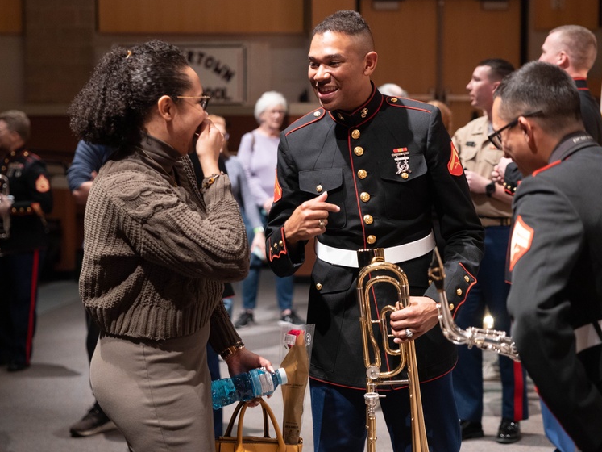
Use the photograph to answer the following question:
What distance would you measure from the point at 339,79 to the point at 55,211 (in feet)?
24.9

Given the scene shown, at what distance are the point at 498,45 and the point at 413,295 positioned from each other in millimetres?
7978

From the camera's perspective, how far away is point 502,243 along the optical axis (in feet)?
13.6

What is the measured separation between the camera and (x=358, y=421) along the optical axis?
2.36 m

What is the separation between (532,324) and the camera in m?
1.53

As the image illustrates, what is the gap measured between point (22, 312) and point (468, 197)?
3.97 meters

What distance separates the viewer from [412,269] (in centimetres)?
233

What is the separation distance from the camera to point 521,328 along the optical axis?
155 centimetres

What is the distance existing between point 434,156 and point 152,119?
0.81 metres

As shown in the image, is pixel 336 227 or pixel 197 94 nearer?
pixel 197 94

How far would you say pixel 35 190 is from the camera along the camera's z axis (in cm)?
567

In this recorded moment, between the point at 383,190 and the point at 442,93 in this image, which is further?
the point at 442,93

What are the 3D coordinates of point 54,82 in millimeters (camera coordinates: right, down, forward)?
(-2989, -1734, 10372)

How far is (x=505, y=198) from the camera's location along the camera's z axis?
3.99 meters

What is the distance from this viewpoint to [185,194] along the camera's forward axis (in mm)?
2020

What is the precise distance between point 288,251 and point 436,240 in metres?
0.45

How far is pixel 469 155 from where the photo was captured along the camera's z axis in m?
4.21

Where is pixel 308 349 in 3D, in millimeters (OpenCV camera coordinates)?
(19, 332, 2291)

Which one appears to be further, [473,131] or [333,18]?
[473,131]

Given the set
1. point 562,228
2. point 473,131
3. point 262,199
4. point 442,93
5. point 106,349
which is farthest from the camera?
point 442,93

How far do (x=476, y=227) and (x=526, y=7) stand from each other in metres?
7.96

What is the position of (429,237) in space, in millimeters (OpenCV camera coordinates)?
(361, 33, 2390)

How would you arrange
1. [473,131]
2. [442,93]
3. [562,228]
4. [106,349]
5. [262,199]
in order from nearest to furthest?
[562,228], [106,349], [473,131], [262,199], [442,93]
